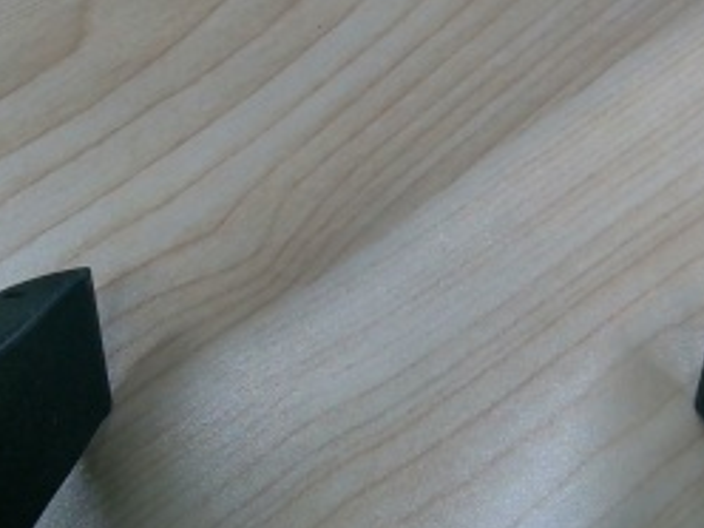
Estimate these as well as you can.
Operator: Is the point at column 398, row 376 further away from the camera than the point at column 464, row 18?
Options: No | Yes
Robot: No
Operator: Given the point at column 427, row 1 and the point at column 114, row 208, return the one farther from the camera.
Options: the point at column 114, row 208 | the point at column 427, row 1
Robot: the point at column 427, row 1
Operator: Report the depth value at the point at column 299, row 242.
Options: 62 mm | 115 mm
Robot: 115 mm
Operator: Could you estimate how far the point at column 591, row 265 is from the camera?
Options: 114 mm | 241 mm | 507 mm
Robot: 114 mm
